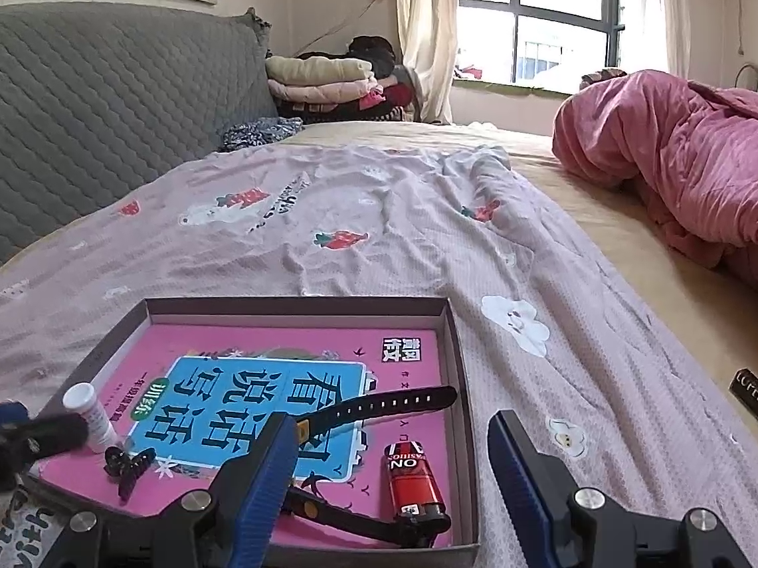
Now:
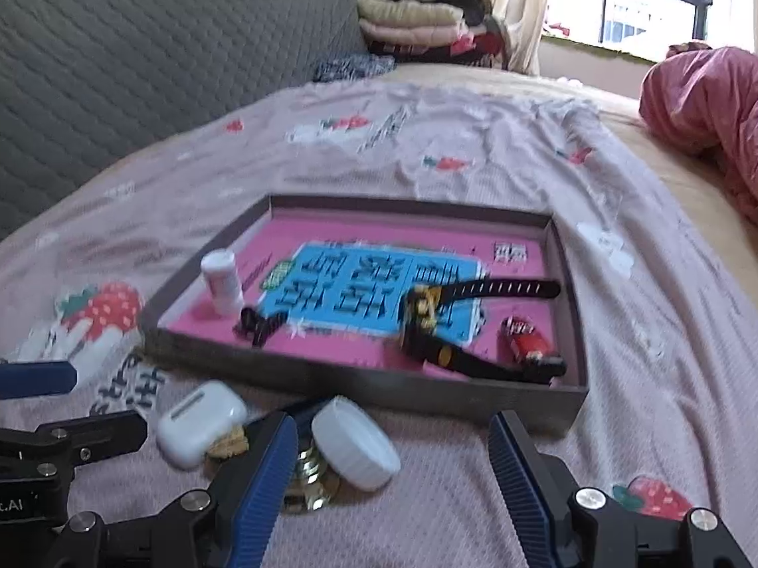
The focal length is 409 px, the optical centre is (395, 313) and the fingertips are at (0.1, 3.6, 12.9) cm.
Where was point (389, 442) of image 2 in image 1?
out of view
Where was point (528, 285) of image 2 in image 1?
[416, 397]
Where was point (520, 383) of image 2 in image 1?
[397, 546]
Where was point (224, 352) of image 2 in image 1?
[90, 502]
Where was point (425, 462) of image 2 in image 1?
out of view
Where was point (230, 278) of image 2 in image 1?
[93, 414]
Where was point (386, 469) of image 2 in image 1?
out of view
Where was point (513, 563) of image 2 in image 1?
out of view
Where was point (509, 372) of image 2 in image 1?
[387, 526]
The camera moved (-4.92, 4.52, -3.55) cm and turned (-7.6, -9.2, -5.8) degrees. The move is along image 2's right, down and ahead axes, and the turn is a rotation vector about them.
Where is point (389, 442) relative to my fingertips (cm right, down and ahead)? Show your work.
Match in image 1: out of view, so can't triangulate
Estimated depth ≈ 21.9 cm
Right of the camera ≈ -0.4 cm
Down from the camera ≈ 7.2 cm
Offset = (right, down, depth) − fingertips = (-0.4, 7.2, 21.9) − (0.1, 3.6, 12.9) = (-0.5, 3.6, 9.0) cm
If I closed now, would that point be between the fingertips? no
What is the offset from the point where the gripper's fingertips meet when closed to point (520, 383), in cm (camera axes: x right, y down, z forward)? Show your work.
Match in image 1: (397, 546)
Lens distortion: too large to triangulate
Estimated depth ≈ 22.2 cm
Right of the camera ≈ 7.1 cm
Down from the camera ≈ 4.0 cm
Offset = (right, down, depth) − fingertips = (7.1, 4.0, 22.2) − (0.1, 3.6, 12.9) = (7.0, 0.4, 9.3) cm
If I closed now, would that point be between the fingertips? no
